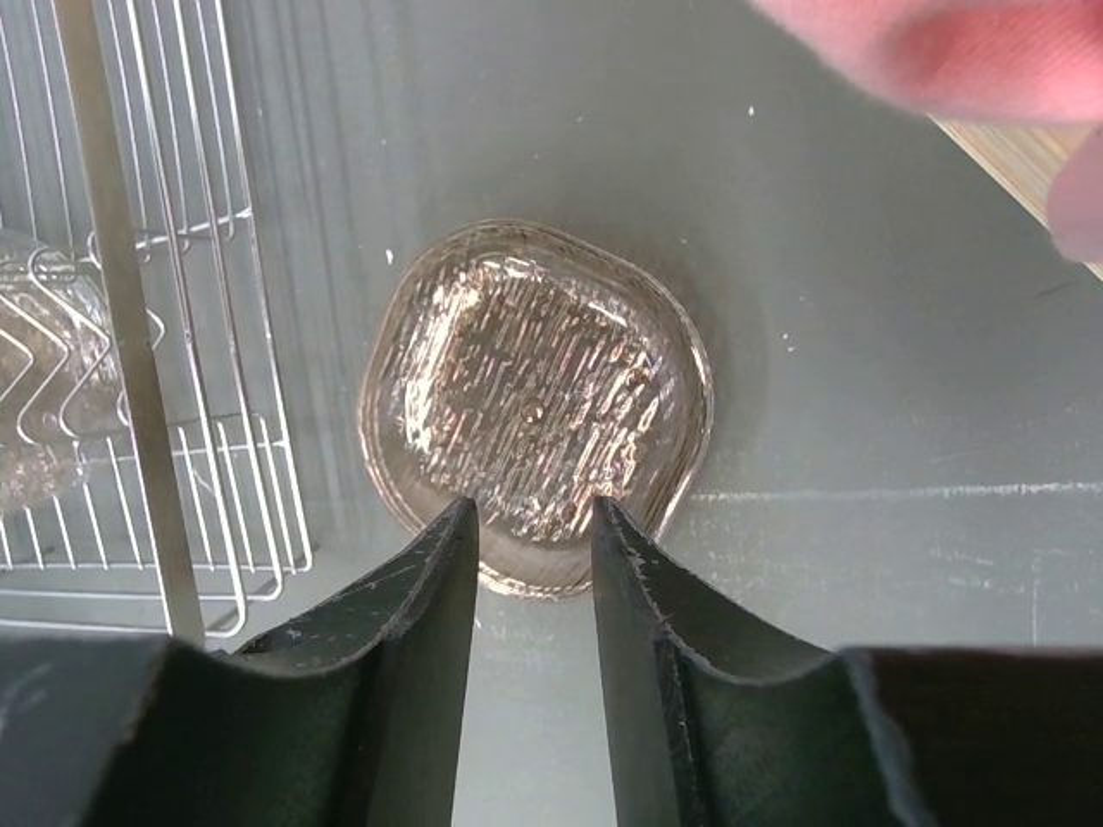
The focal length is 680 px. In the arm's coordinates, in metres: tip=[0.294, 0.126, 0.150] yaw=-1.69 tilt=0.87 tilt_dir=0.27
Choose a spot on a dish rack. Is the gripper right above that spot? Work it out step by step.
Dish rack: at (93, 559)
Where the gripper would land: (670, 447)
Error right in the image ≈ -0.378 m
Error up in the image ≈ -0.098 m
Image right, in the arm's axes = (cos(yaw), sin(yaw)) = (cos(-1.69), sin(-1.69)) = (-0.119, -0.993)
Image up, in the arm's axes = (-sin(yaw), cos(yaw)) = (0.993, -0.119)
Move = error right × image right + error up × image up = -0.378 × (-0.119, -0.993) + (-0.098) × (0.993, -0.119) = (-0.052, 0.387) m
New position = tip + move = (0.294, 0.126) + (-0.052, 0.387) = (0.242, 0.513) m
Length of the move = √((-0.052)² + 0.387²) = 0.390 m
Lined up (within 0.02 m)? 0.390 ≥ 0.02, so no
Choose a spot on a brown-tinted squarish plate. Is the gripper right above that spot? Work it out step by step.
Brown-tinted squarish plate: at (538, 379)
Where the gripper would land: (670, 447)
Error right in the image ≈ -0.054 m
Error up in the image ≈ 0.026 m
Image right, in the arm's axes = (cos(yaw), sin(yaw)) = (cos(-1.69), sin(-1.69)) = (-0.119, -0.993)
Image up, in the arm's axes = (-sin(yaw), cos(yaw)) = (0.993, -0.119)
Move = error right × image right + error up × image up = -0.054 × (-0.119, -0.993) + 0.026 × (0.993, -0.119) = (0.032, 0.051) m
New position = tip + move = (0.294, 0.126) + (0.032, 0.051) = (0.326, 0.177) m
Length of the move = √(0.032² + 0.051²) = 0.060 m
Lined up (within 0.02 m)? 0.060 ≥ 0.02, so no
